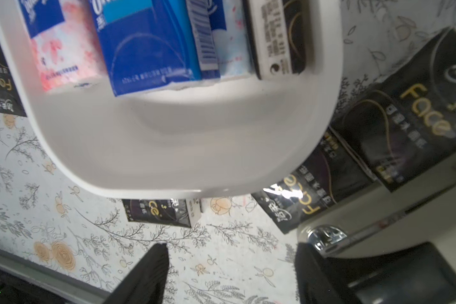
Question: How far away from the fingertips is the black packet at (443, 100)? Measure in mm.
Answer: Estimated at 115 mm.

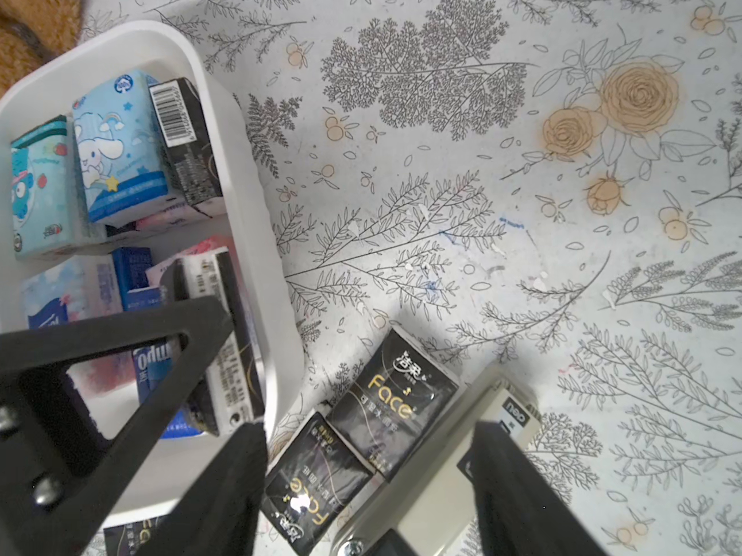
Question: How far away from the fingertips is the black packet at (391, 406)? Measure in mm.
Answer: Estimated at 122 mm.

